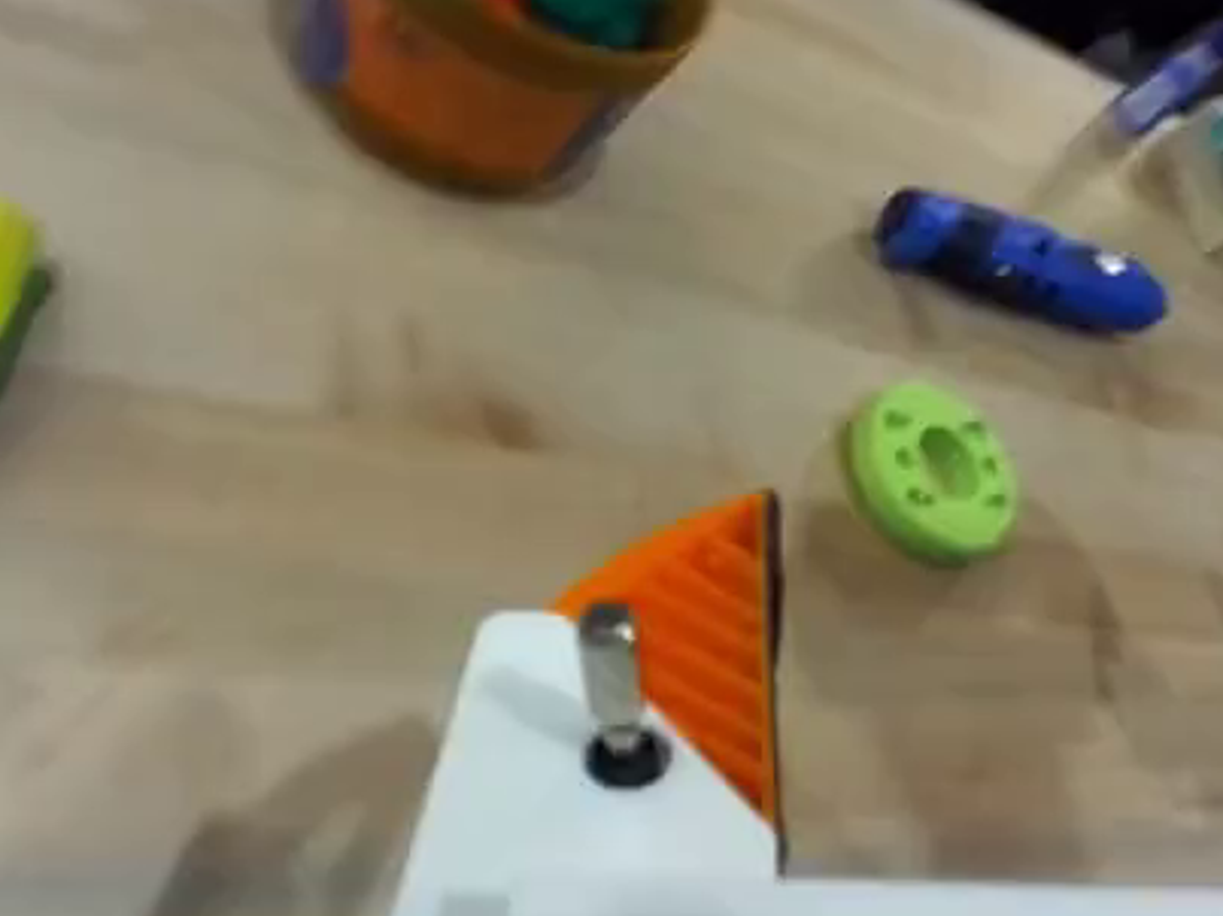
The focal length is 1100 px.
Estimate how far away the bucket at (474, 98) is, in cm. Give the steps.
Real size ~ 13.9 cm
Edge pixels: (301, 65), (675, 65)
Apparent size = 675 - 301 = 374 px
Distance = focal length * real size / apparent size = 1100 * 13.9 / 374 = 40.9 cm
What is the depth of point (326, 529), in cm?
35.2
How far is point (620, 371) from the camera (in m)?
0.448
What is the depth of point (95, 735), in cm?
29.5
